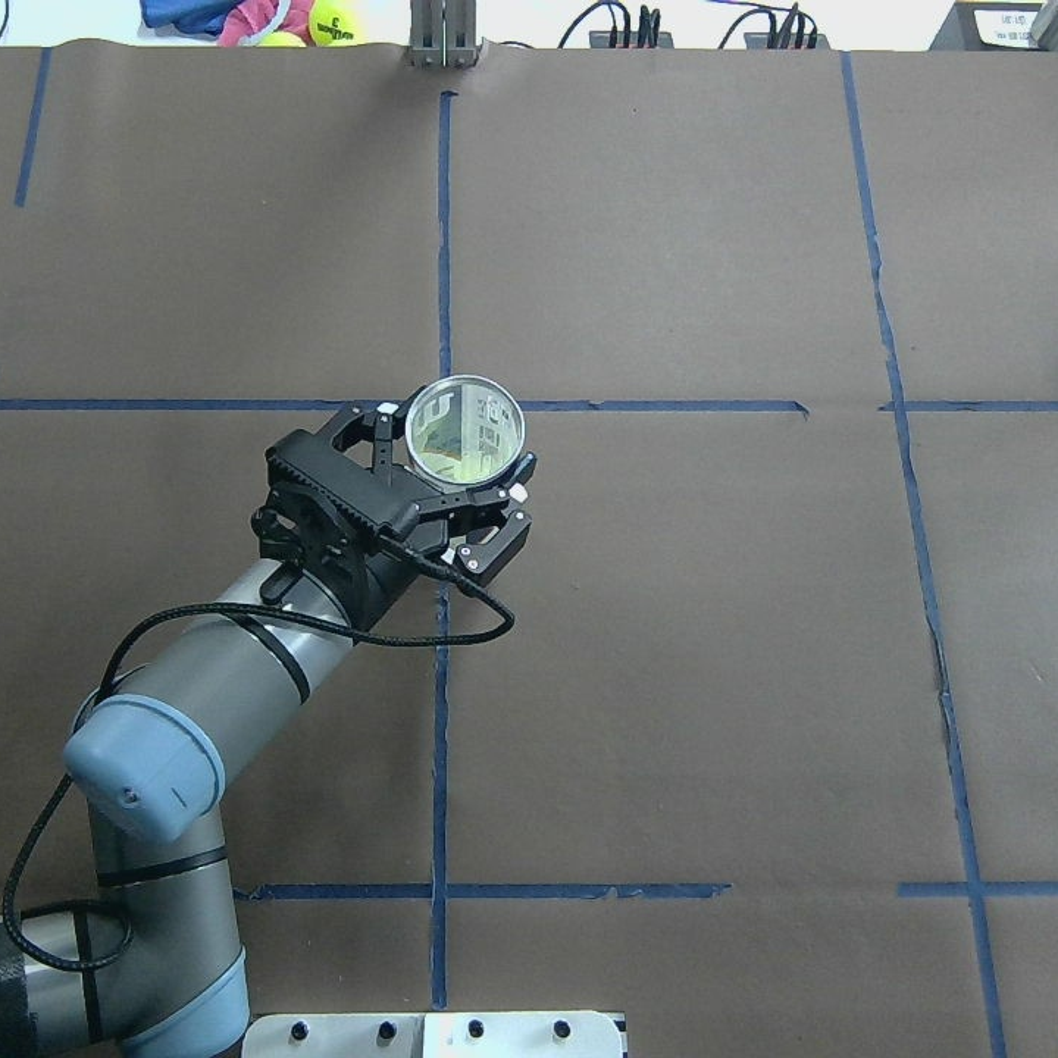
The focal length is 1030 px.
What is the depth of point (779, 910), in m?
0.755
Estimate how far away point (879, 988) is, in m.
0.735
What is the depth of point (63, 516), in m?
0.857
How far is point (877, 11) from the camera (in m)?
1.199
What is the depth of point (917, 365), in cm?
91.0
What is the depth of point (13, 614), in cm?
82.5
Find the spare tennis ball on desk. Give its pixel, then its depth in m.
(332, 25), 1.121 m
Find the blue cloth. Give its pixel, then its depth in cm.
(193, 19), 117.0 cm
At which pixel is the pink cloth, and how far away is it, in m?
(246, 22), 1.161 m
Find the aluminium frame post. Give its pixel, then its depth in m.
(443, 33), 0.992 m
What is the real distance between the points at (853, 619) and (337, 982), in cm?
48.6
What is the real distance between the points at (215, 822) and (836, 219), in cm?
77.2
